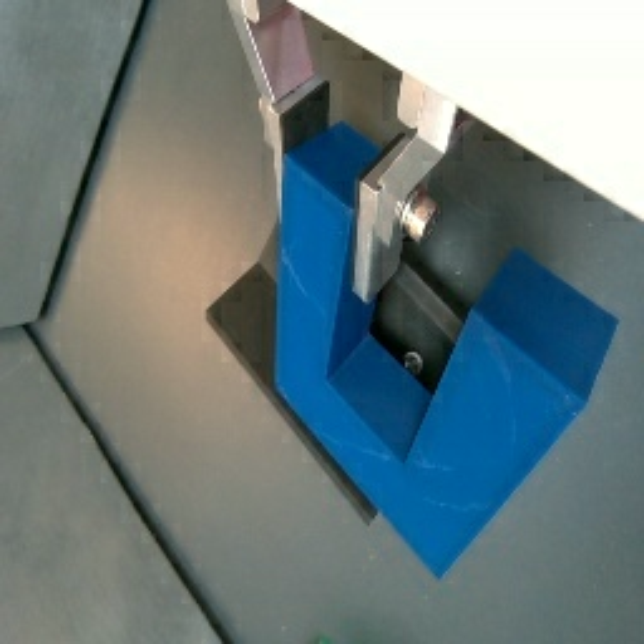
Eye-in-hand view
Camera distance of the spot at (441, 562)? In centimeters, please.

14

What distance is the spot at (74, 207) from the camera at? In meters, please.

0.30

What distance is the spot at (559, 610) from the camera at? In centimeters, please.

19

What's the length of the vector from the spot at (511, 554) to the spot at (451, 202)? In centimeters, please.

14

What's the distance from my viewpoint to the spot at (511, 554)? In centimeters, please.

20

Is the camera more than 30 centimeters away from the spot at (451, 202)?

no

